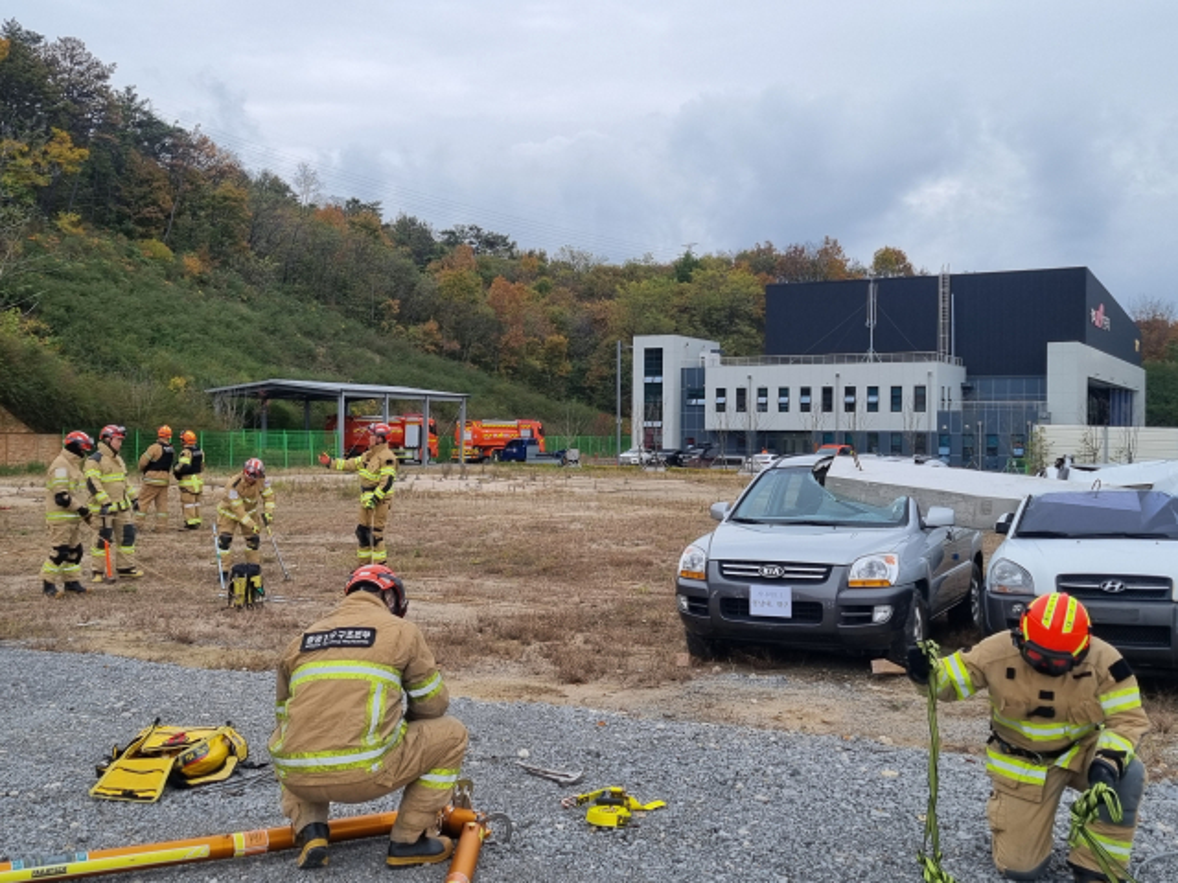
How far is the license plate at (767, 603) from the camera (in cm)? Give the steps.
Opposite edges: (749, 601), (792, 601)
True size ~ 33.0 cm
Size in pixels = 792 - 749 = 43 px
Focal length ~ 1090 px
Distance from the camera = focal length * true size / size in pixels = 1090 * 33.0 / 43 = 836.5 cm
